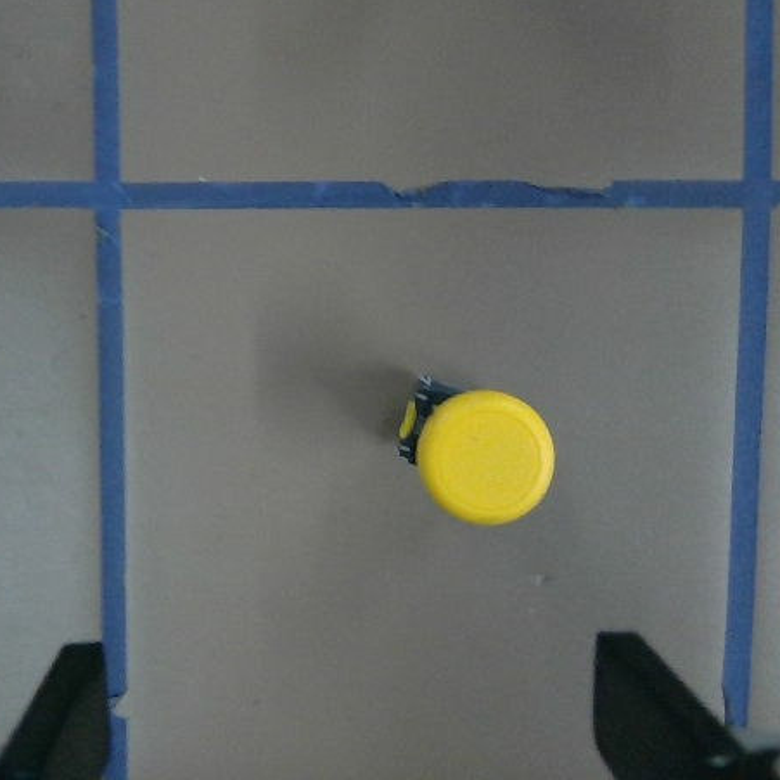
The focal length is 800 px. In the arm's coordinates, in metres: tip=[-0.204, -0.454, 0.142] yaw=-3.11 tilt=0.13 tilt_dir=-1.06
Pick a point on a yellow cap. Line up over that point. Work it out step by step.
Yellow cap: pixel (486, 447)
Spot straight below the gripper: (341, 515)
Offset right in the image ~ 0.042 m
Offset up in the image ~ 0.033 m
Image right, in the arm's axes = (cos(yaw), sin(yaw)) = (cos(-3.11), sin(-3.11)) = (-1.000, -0.032)
Image up, in the arm's axes = (-sin(yaw), cos(yaw)) = (0.032, -1.000)
Move = offset right * image right + offset up * image up = 0.042 * (-1.000, -0.032) + 0.033 * (0.032, -1.000) = (-0.041, -0.034) m
Target = tip + move = (-0.204, -0.454) + (-0.041, -0.034) = (-0.245, -0.488) m
Distance to move = sqrt((-0.041)**2 + (-0.034)**2) = 0.053 m
Lined up already (within 0.02 m)? 0.053 >= 0.02, so no
